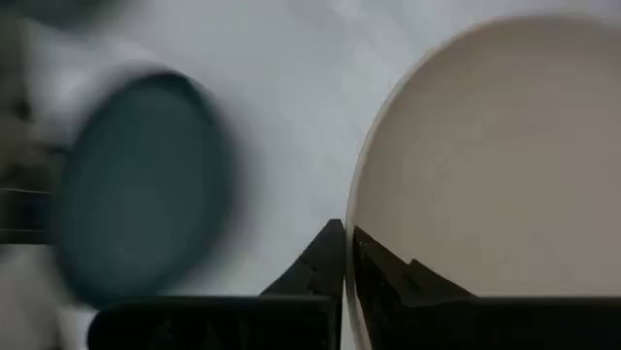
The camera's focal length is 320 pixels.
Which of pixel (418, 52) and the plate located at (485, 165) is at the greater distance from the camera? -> pixel (418, 52)
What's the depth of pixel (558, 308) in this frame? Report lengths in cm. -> 3
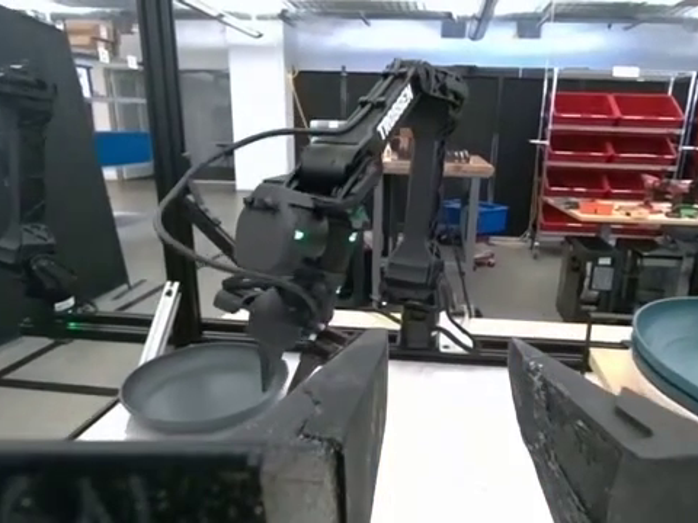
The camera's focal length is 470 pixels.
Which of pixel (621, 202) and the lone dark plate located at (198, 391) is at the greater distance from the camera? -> pixel (621, 202)
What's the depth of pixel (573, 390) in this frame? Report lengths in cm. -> 7
